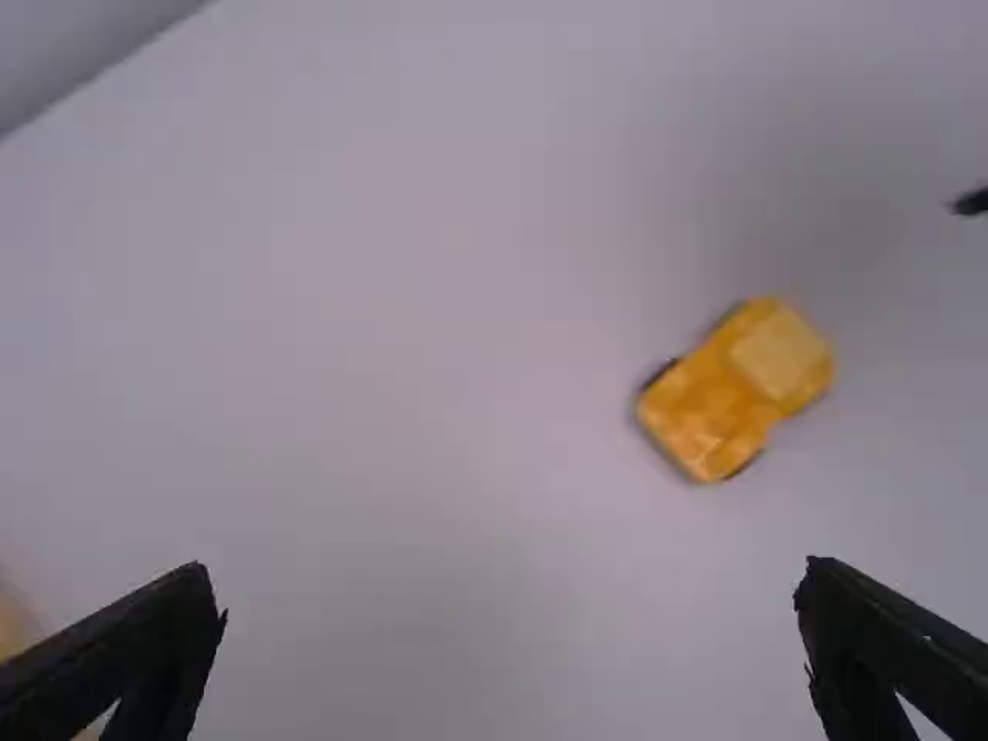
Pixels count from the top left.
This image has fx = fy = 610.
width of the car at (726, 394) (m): 0.052
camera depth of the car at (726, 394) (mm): 289
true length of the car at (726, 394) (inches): 3.7
